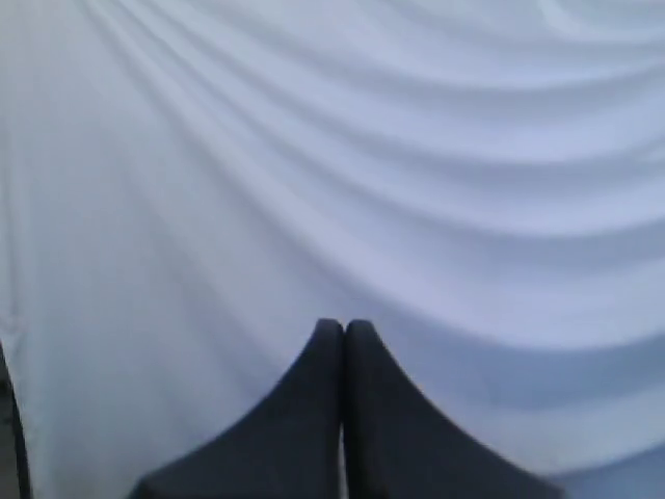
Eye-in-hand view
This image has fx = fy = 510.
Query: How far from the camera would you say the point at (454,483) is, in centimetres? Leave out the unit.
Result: 5.7
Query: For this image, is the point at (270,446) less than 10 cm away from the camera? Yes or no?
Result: yes
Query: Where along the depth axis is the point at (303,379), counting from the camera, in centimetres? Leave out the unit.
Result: 8.9
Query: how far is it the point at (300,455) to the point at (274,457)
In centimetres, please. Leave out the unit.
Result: 0.3
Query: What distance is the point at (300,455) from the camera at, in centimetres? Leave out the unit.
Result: 6.4
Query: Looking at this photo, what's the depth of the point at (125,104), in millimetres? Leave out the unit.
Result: 403
